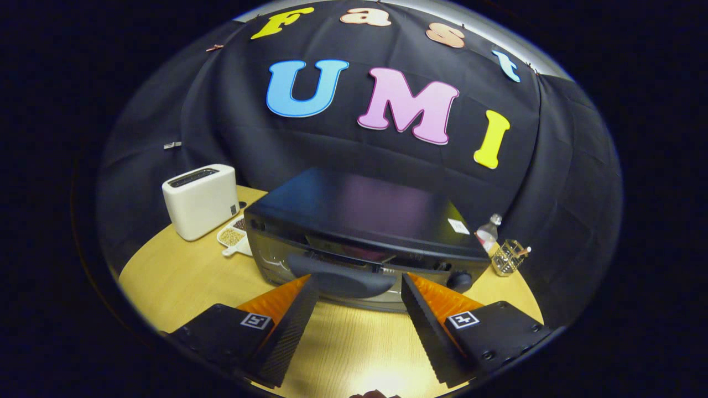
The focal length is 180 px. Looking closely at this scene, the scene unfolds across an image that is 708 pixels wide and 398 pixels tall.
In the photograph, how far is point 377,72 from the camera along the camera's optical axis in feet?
1.74

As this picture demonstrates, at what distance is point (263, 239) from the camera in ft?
0.70

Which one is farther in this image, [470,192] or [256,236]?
[470,192]

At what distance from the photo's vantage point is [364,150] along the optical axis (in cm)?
69.9

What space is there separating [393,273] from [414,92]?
74.4 centimetres

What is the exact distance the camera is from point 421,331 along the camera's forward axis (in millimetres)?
81

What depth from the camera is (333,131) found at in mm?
660

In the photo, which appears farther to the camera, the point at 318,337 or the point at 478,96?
the point at 478,96

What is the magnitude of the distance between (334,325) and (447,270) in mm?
197

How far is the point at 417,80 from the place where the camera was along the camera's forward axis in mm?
539

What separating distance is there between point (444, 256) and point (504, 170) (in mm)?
889

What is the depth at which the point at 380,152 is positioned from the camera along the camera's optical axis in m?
0.70

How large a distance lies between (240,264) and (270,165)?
22.61 inches

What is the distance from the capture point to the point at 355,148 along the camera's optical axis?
0.70 m

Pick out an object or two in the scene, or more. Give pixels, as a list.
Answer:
- round wooden table (177,277)

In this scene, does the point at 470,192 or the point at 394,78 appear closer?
the point at 394,78

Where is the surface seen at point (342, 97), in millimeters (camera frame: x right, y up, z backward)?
(-67, 493, -588)

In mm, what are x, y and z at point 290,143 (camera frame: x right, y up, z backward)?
(-289, 302, -679)
